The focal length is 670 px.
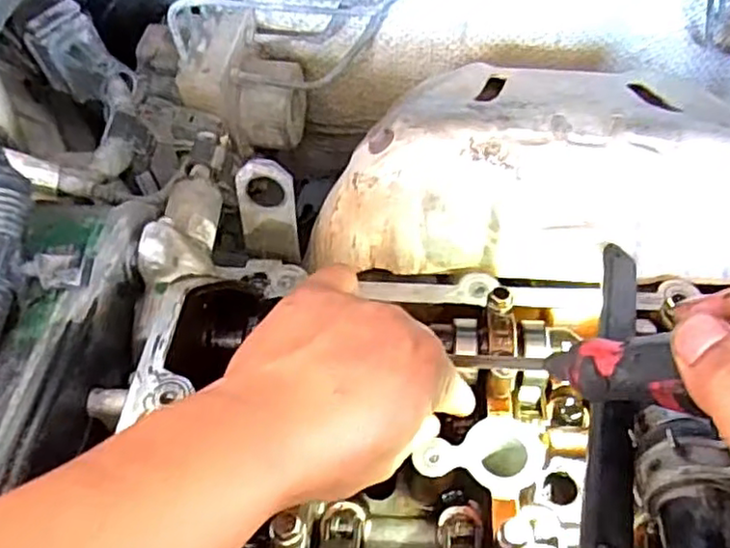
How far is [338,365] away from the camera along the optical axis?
0.26m

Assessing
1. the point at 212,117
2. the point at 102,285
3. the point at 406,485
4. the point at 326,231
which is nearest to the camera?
the point at 102,285

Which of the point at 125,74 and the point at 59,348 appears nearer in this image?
the point at 59,348

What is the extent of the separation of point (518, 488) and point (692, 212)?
0.594 feet

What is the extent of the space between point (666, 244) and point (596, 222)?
41mm

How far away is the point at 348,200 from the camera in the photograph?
0.38 metres

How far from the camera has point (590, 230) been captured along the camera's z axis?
0.38 meters

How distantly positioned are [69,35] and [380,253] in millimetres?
228

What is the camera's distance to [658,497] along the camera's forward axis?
0.24m

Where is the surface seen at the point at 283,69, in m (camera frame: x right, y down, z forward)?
(-0.061, -0.153, 0.505)

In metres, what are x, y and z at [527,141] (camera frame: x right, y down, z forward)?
(0.089, -0.073, 0.359)

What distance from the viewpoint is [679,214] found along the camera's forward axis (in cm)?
35.7

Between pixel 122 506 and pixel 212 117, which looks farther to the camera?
pixel 212 117

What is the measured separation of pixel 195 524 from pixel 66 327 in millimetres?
118

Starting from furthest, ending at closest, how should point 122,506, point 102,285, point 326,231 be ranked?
point 326,231, point 102,285, point 122,506

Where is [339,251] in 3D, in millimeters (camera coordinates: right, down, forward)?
(-14, -13, 394)

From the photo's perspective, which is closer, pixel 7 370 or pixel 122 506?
pixel 122 506

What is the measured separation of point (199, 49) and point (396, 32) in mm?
148

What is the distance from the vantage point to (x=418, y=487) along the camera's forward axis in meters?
0.33

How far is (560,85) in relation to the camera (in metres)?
0.42

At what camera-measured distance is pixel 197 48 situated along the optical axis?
0.48 metres

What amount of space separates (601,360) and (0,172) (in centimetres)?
25.9

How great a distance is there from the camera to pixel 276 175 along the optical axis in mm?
355
